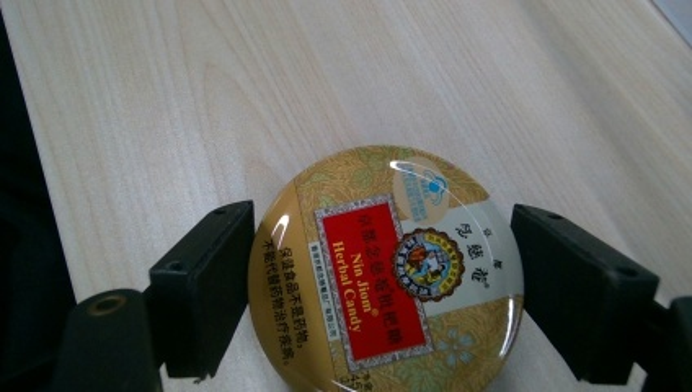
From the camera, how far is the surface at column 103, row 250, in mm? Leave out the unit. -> 116
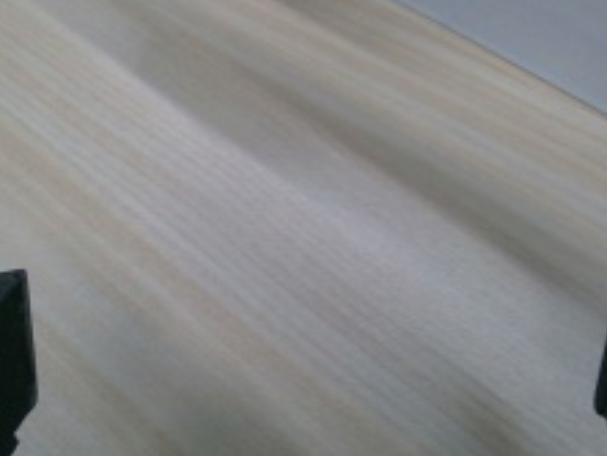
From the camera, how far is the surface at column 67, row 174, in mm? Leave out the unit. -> 141
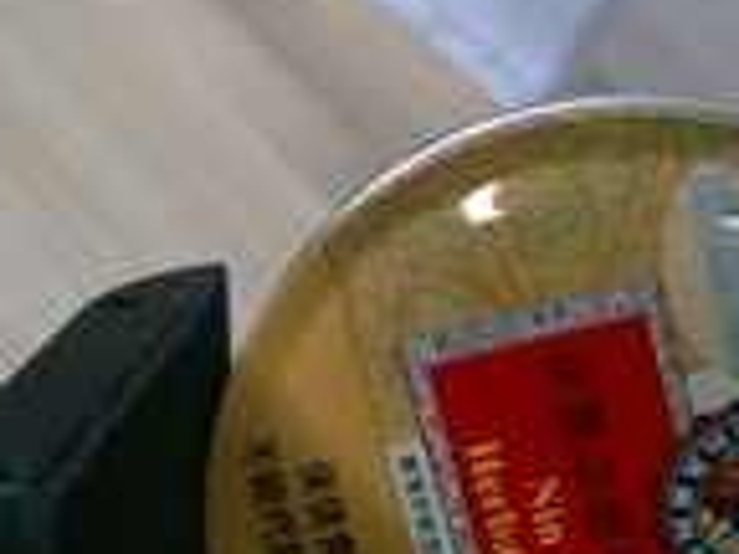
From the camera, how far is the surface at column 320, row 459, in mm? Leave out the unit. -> 77
